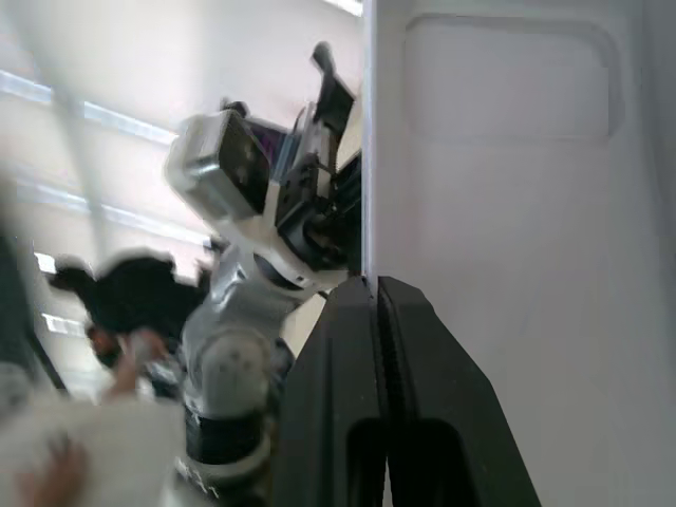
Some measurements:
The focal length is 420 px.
The z-distance from the camera to the spot at pixel (x=628, y=165) is one hundred forty-one millimetres.
Going straight from the spot at pixel (x=223, y=318) to the spot at pixel (x=662, y=265) covers two hundred seventeen millimetres.
The camera is separated from the spot at pixel (x=617, y=75) by one hundred forty-four millimetres.
Between the spot at pixel (x=662, y=265) and the spot at pixel (x=223, y=318), the one lying at greater depth is the spot at pixel (x=223, y=318).
Measured from the camera, the spot at pixel (x=396, y=55) is one hundred thirty-eight millimetres away.
Seen from the camera, the spot at pixel (x=438, y=353) lies at a depth of sixty-seven millimetres.
The spot at pixel (x=437, y=210) lies at roughly one hundred twenty-five millimetres from the camera.
